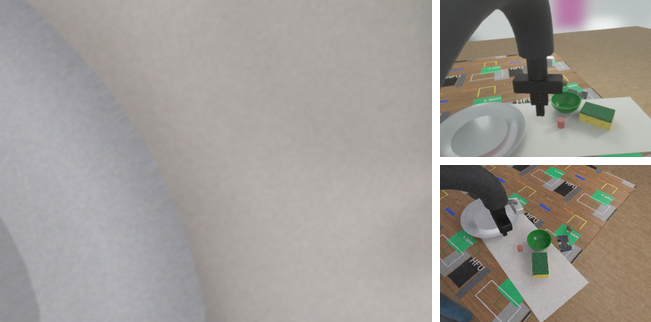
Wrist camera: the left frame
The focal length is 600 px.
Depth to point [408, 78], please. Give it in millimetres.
173 millimetres.

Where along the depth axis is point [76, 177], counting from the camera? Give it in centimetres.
19 centimetres.

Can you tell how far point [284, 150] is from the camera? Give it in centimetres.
18 centimetres.

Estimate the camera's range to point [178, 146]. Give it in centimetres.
19 centimetres.

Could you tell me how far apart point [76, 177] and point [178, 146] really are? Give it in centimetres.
3 centimetres.

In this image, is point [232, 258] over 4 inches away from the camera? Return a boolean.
True

